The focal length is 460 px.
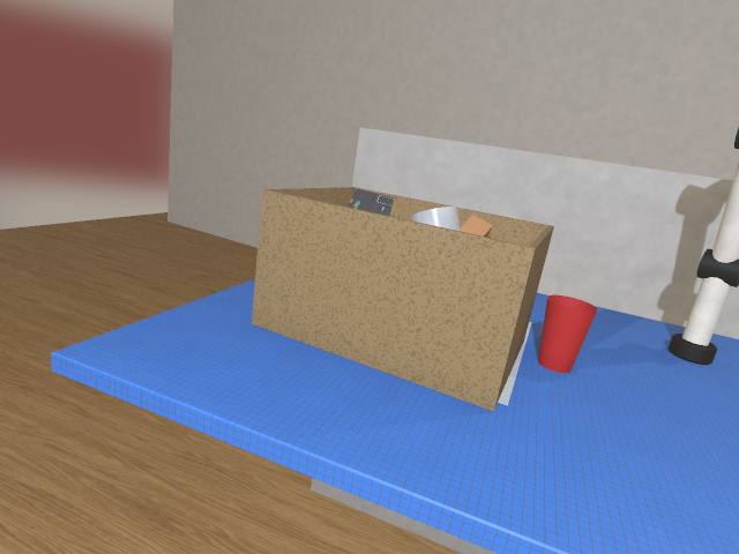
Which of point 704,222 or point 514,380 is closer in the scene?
point 514,380

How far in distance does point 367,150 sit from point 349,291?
802mm

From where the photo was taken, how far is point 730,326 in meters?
1.124

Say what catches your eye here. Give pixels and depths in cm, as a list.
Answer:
- cup (564, 331): 72.5 cm

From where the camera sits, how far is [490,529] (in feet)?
1.350

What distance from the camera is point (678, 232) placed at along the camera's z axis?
3.679 feet

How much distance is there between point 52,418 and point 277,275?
1.738 metres

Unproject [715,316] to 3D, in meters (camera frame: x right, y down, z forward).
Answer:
(0.659, 0.076, 0.871)

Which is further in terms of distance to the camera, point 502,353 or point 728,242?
point 728,242

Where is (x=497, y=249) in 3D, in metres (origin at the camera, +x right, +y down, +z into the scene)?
(0.155, -0.033, 0.556)

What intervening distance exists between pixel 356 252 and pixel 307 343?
6.74 inches

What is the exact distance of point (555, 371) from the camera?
0.749 meters

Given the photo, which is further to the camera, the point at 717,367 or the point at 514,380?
the point at 717,367

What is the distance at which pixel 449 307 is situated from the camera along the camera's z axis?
0.596 m

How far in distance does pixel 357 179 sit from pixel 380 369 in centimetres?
84.4

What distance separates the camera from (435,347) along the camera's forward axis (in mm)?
615

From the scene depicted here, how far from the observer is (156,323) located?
701mm

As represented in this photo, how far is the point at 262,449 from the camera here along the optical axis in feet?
1.599
